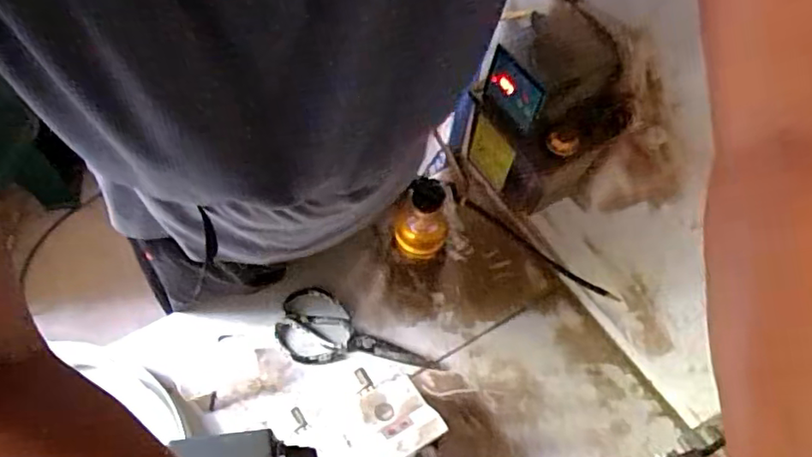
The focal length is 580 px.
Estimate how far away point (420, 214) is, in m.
0.817
